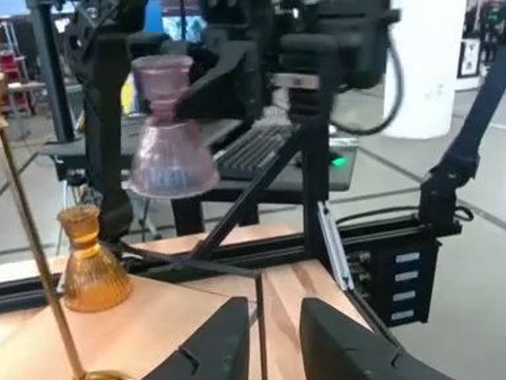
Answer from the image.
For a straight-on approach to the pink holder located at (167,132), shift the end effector sixty millimetres to the left and twenty-four millimetres up.
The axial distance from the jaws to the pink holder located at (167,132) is two hundred sixteen millimetres.
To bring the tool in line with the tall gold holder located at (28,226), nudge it left.
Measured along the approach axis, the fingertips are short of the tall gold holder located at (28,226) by one hundred twenty-eight millimetres.
